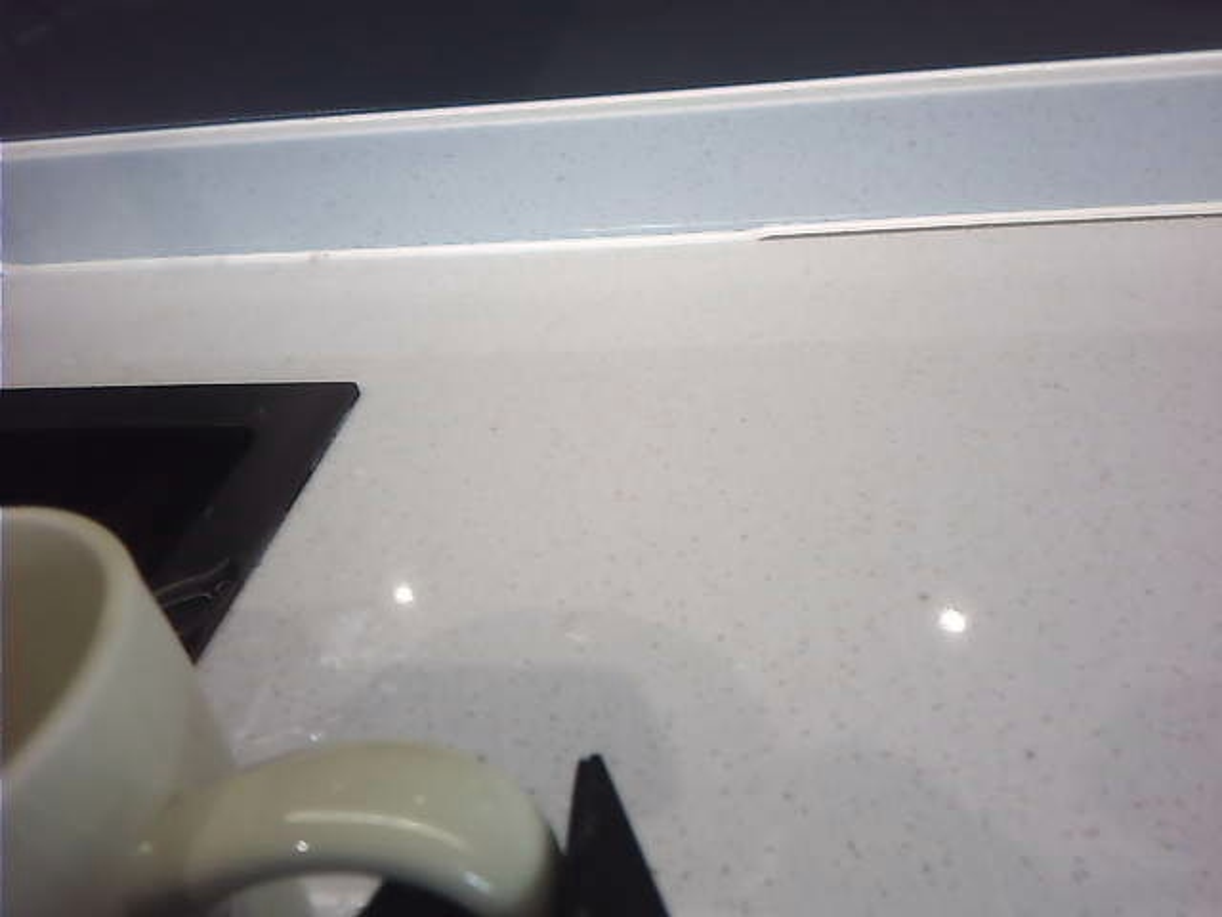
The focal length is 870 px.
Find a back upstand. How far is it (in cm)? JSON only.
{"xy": [611, 182], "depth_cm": 35.2}
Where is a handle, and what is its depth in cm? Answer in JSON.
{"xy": [361, 812], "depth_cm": 7.7}
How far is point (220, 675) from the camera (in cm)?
20.8
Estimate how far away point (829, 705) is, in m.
0.18
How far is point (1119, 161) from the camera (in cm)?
32.4
